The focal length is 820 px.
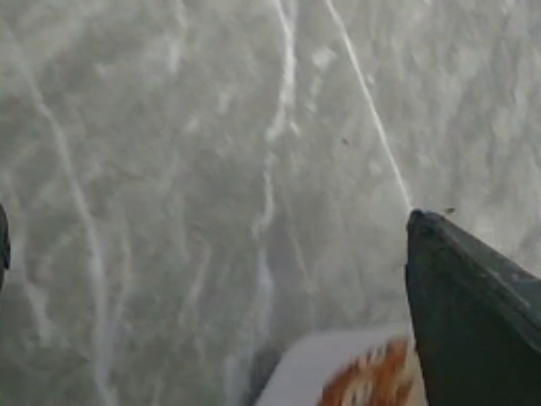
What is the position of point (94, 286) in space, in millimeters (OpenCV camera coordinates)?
(-36, 17, 169)

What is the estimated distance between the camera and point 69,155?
17.0 cm

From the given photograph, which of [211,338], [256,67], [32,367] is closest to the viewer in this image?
[32,367]

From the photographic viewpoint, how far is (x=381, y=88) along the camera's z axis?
0.24 meters

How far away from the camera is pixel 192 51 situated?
0.20m

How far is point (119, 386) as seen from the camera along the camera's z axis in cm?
16.9

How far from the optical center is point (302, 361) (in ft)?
0.61

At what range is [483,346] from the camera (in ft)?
0.35

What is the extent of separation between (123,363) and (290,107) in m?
0.08

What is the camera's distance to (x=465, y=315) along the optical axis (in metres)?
0.11

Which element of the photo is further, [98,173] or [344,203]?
[344,203]

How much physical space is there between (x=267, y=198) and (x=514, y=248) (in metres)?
0.10

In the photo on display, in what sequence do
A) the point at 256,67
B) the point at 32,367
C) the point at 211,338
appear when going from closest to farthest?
the point at 32,367 < the point at 211,338 < the point at 256,67

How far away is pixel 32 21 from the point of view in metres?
0.17

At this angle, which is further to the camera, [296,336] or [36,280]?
[296,336]

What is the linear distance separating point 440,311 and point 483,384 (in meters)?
0.02

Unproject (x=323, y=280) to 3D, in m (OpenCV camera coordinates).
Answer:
(0.013, 0.019, 0.210)

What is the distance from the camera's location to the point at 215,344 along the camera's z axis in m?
0.19

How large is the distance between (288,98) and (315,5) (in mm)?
32

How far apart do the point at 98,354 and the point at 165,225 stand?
3.2 cm

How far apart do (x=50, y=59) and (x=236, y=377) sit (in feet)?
0.27

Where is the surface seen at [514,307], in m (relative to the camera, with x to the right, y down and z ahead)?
(0.029, 0.012, 0.099)

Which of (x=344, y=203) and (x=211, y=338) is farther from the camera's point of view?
(x=344, y=203)
